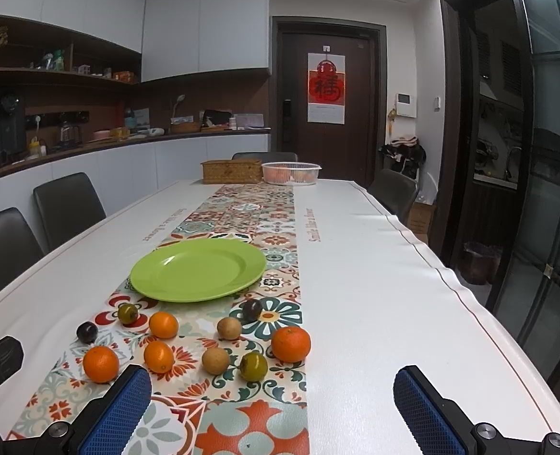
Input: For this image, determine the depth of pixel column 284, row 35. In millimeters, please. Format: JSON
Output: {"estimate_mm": 2355}
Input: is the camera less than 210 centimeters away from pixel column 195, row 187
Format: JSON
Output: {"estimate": true}
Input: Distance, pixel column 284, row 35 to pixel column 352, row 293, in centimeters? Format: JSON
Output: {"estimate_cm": 272.3}
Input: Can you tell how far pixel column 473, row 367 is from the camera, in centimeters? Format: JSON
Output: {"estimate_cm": 26.3}
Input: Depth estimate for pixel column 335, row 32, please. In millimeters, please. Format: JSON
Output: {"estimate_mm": 2289}
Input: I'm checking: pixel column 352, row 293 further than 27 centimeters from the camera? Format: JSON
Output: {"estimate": true}
